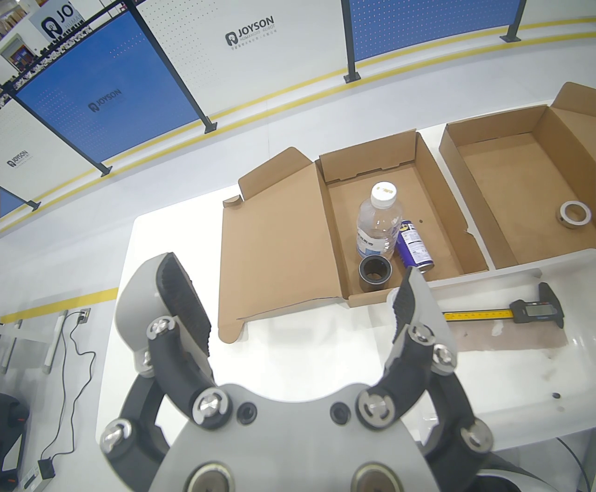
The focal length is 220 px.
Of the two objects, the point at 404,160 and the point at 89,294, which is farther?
the point at 89,294

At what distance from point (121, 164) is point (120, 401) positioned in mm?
3061

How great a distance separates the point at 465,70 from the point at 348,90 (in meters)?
0.959

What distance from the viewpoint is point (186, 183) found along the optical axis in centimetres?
204.5

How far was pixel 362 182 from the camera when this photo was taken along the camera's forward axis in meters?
0.506

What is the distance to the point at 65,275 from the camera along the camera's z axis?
1.984 m

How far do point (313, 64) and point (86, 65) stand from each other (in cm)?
197.5

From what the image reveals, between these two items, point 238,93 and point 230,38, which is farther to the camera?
point 238,93

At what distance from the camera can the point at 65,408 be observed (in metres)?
1.347

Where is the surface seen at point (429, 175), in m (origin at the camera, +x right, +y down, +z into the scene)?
(0.268, -0.161, 0.434)

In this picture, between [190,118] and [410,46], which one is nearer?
[410,46]

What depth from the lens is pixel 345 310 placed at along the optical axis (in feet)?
1.337

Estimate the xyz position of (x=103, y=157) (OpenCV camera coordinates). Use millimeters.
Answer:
(-2293, -1185, 2535)

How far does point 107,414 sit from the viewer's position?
45.3cm

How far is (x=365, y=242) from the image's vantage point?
13.85 inches

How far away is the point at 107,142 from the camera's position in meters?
2.373

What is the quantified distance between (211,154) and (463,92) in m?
2.190

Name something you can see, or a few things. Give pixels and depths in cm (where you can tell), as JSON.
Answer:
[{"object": "black sleeve", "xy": [375, 275], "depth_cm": 37.6}, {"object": "blue spray can", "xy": [414, 245], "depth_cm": 37.5}, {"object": "clear plastic bottle", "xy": [379, 220]}]
